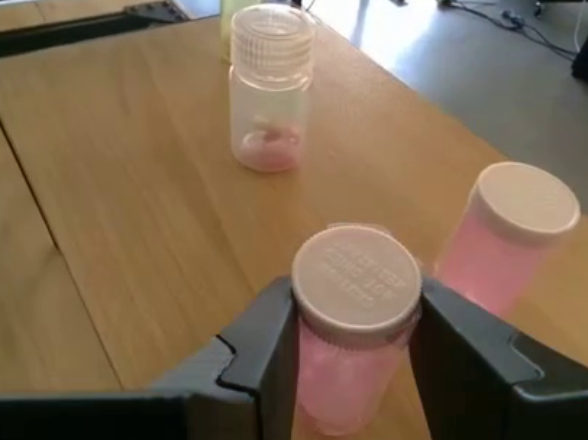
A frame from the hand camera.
between the white cap at (355, 269) and the pink bottle at (523, 206) which is further from camera
Answer: The pink bottle
teleop here, will the white cap at (355, 269) fit between the pads at 10 millimeters open? Answer yes or no.
Answer: No
